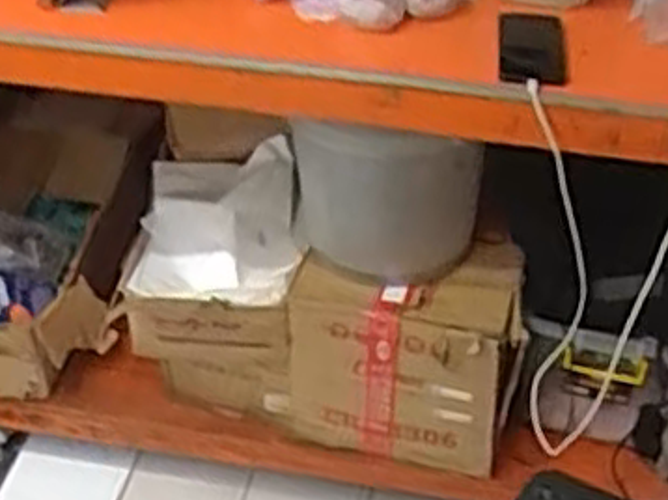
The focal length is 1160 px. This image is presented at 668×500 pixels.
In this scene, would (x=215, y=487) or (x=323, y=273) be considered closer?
(x=323, y=273)

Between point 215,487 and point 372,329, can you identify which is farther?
point 215,487

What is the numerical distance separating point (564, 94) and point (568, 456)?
25.98 inches

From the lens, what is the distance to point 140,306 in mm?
1838

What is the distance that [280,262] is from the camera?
1.842 meters

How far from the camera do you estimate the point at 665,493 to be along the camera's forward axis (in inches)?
69.33

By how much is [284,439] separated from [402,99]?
656 mm

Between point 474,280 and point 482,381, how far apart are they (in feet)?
0.595

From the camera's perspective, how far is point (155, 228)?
1.926 meters

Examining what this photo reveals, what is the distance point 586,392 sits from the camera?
1751 mm

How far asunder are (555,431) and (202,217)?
0.666m

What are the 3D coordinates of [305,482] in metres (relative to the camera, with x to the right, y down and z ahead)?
(-0.049, 0.393, 1.947)

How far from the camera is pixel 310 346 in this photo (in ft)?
5.716

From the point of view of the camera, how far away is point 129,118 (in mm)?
2252

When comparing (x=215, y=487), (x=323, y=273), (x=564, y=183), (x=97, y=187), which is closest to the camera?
(x=564, y=183)

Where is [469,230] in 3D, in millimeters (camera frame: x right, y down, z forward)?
(214, -31, 1836)

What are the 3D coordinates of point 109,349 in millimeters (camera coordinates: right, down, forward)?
(-381, 169, 1965)

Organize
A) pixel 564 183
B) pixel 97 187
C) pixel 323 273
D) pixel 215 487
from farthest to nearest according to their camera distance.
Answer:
pixel 97 187
pixel 215 487
pixel 323 273
pixel 564 183

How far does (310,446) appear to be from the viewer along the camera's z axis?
186.9cm

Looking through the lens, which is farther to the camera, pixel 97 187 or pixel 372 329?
pixel 97 187

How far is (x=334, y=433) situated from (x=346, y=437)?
0.019 metres

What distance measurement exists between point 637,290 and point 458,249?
315 millimetres

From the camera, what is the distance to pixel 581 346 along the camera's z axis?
1.730 m
